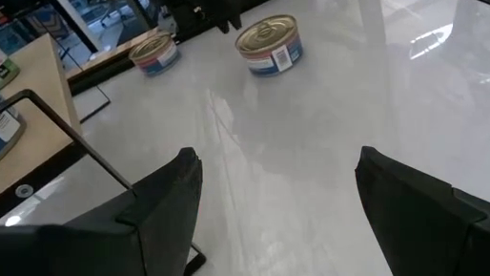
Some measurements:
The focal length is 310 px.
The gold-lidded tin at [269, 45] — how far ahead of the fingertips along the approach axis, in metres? 0.287 m
